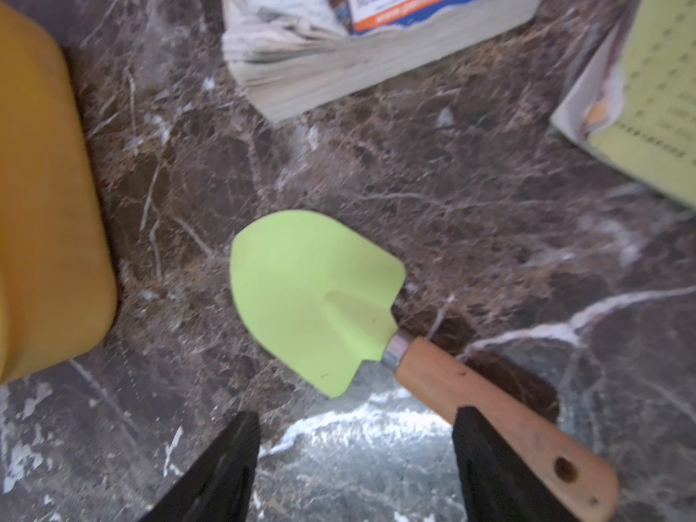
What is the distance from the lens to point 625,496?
121mm

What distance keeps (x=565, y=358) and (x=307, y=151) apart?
6.06 inches

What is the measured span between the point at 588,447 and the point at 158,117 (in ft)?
0.936

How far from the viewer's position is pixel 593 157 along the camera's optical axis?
0.394ft

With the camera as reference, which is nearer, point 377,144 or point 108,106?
point 377,144

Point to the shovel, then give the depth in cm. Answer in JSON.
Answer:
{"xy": [312, 298], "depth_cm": 15.6}

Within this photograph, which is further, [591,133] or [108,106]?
[108,106]

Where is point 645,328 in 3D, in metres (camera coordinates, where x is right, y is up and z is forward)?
(0.120, -0.025, 0.116)

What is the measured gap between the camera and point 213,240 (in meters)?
0.181

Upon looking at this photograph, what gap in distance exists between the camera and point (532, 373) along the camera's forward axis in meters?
0.130

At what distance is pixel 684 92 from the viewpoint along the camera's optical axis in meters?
0.106

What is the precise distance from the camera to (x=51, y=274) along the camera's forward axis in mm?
164

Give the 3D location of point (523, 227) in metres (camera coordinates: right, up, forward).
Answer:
(0.078, 0.014, 0.129)

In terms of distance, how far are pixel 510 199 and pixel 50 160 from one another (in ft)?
0.852

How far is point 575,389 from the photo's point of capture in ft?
0.409

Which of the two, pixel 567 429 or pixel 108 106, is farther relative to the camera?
pixel 108 106

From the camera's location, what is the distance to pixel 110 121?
0.203 metres

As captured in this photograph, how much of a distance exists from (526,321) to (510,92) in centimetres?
9.5
